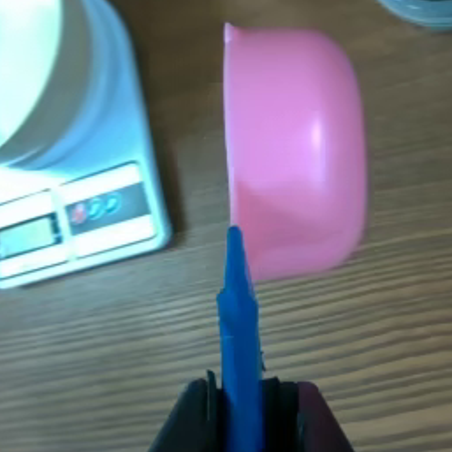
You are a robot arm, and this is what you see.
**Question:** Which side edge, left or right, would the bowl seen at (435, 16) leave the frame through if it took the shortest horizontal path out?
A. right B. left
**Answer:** A

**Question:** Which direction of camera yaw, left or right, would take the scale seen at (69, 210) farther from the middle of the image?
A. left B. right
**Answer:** B

